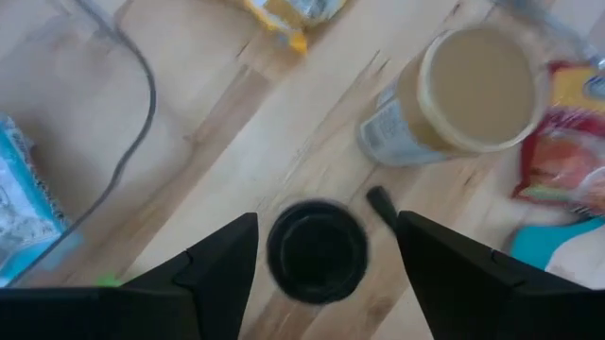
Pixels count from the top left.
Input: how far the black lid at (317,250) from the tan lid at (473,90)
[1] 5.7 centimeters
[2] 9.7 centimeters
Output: 2
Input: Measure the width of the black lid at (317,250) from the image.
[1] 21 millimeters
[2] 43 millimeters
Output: 2
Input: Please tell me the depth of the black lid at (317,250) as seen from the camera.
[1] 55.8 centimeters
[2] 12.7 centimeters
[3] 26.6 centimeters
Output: 2
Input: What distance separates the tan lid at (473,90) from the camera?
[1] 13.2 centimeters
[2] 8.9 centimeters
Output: 1
